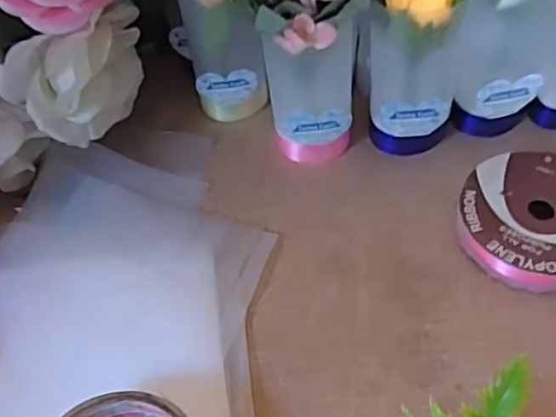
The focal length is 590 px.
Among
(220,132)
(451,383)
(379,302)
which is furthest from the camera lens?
(220,132)

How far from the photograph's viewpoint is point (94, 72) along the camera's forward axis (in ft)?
1.196

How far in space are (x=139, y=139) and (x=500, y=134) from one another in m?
0.264

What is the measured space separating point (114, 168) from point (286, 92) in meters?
0.134

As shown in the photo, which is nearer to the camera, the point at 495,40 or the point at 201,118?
the point at 495,40

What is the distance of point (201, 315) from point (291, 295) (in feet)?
0.183

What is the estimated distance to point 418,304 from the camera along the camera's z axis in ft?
1.156

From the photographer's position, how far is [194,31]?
42.1 centimetres

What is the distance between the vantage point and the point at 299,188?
1.369 feet

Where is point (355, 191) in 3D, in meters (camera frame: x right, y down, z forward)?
(0.052, -0.010, 0.410)

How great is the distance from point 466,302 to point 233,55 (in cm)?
22.9

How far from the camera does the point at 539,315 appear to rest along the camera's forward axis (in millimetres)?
346

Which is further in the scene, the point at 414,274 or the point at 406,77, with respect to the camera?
the point at 406,77

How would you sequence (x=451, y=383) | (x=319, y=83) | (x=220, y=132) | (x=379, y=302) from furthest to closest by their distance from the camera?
(x=220, y=132)
(x=319, y=83)
(x=379, y=302)
(x=451, y=383)

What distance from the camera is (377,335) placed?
0.342 m

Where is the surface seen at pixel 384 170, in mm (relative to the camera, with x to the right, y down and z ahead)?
(73, -25, 422)

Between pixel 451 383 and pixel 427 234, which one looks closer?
pixel 451 383

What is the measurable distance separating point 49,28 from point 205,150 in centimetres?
13.5

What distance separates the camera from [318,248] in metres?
0.381

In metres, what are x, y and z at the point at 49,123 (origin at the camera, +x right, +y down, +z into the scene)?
(-0.147, -0.054, 0.381)

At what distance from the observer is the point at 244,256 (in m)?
0.377

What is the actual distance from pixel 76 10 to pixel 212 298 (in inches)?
7.56

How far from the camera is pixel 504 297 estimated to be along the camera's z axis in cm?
35.5
